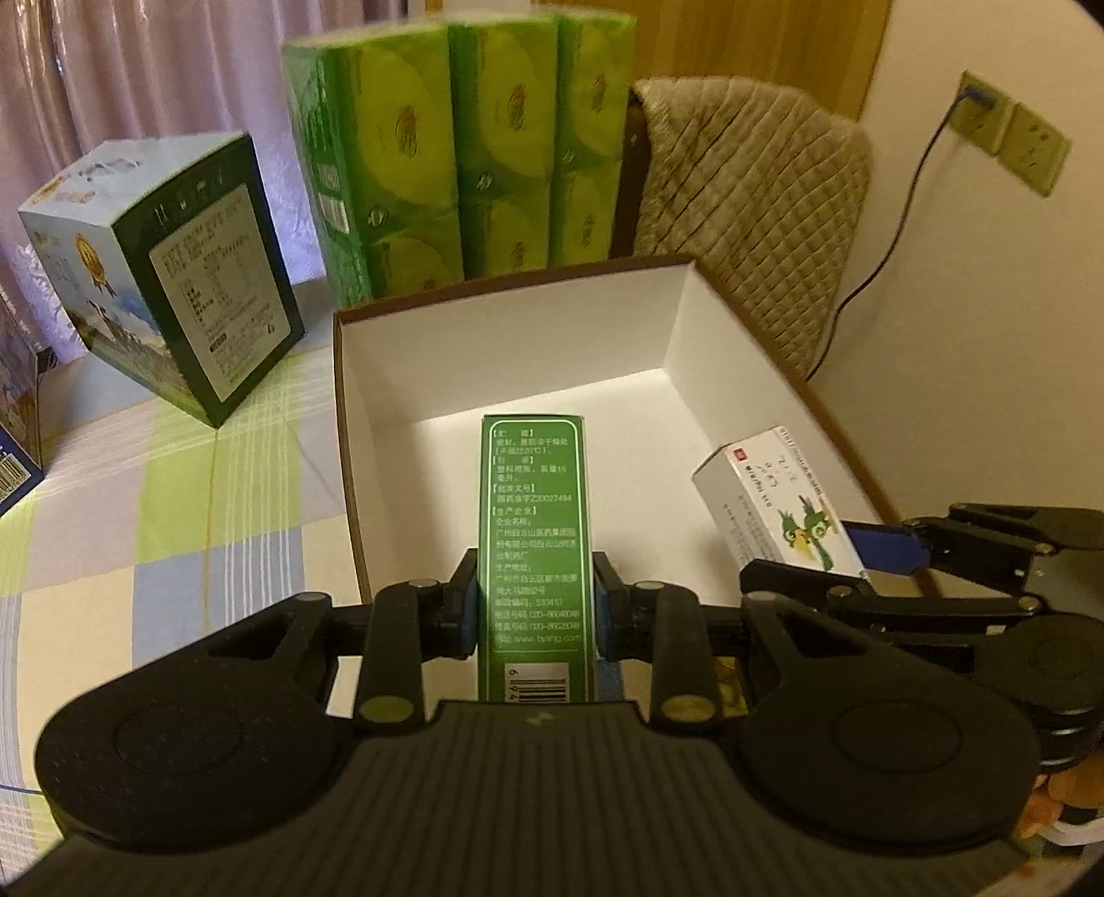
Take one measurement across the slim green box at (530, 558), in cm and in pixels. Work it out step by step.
Physical span ≈ 2.8 cm
Endpoints: (479, 558), (590, 558)
Span in the image = 590 − 479 = 111 px
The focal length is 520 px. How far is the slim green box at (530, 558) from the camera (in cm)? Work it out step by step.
Distance = focal length × physical span / span in the image = 520 × 2.8 / 111 = 13.1 cm
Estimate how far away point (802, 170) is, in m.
0.524
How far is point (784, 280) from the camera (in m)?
0.646
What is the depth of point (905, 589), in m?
0.190
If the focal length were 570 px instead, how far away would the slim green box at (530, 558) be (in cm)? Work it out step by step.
Distance = focal length × physical span / span in the image = 570 × 2.8 / 111 = 14.4 cm
